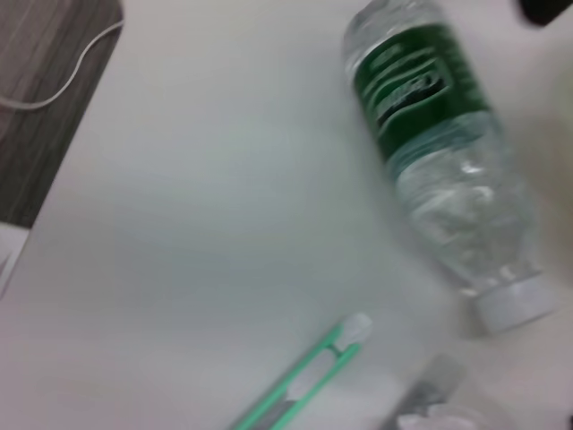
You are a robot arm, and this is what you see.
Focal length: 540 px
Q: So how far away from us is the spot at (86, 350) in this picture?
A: Around 25.5 cm
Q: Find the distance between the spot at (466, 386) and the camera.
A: Around 26.5 cm
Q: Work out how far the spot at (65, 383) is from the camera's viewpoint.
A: Around 24.9 cm
